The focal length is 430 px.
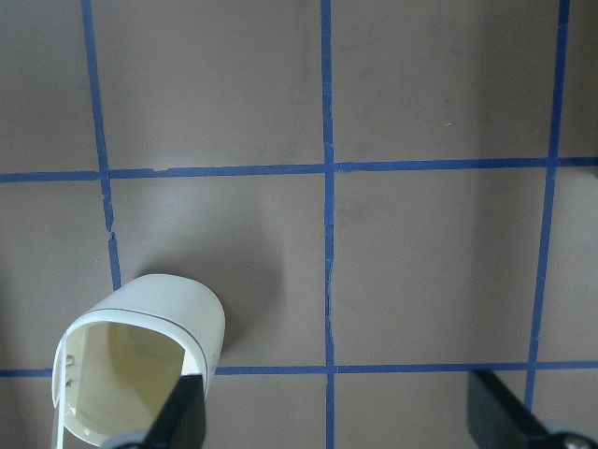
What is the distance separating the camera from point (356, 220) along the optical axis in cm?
47.3

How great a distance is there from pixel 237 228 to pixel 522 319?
341mm

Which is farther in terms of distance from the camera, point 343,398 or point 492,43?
point 343,398

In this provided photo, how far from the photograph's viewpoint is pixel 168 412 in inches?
4.66

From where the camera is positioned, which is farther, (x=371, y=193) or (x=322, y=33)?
(x=371, y=193)

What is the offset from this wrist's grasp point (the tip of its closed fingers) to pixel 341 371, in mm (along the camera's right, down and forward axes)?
(33, 118, 354)

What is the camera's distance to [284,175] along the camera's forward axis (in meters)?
0.46

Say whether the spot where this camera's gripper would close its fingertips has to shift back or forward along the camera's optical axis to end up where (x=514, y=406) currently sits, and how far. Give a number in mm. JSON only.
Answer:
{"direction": "back", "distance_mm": 40}

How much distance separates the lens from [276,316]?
0.50m

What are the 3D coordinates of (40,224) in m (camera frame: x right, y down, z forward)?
(-0.294, 0.003, 0.479)

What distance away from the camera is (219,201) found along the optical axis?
0.47m

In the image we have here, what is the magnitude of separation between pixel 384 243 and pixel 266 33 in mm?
252

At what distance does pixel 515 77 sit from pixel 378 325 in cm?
30.2

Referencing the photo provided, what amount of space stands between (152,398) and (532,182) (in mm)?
464

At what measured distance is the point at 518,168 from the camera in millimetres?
457

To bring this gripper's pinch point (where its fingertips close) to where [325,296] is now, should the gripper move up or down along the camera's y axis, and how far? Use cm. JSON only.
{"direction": "down", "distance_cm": 2.6}

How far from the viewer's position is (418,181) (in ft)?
1.52

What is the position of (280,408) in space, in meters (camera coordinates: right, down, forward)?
(-0.029, 0.227, 0.525)

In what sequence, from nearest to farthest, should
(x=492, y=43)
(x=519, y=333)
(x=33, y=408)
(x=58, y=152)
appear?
(x=492, y=43) → (x=58, y=152) → (x=519, y=333) → (x=33, y=408)

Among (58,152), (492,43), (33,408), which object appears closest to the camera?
(492,43)

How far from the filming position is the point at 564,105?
0.44 m

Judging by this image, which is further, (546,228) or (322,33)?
(546,228)

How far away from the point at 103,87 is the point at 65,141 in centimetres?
7.2

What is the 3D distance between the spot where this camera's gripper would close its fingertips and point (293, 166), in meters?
0.33

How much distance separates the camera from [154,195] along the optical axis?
18.50 inches

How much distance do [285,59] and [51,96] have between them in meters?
0.25

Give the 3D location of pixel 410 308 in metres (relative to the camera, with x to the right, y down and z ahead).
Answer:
(0.121, 0.099, 0.494)
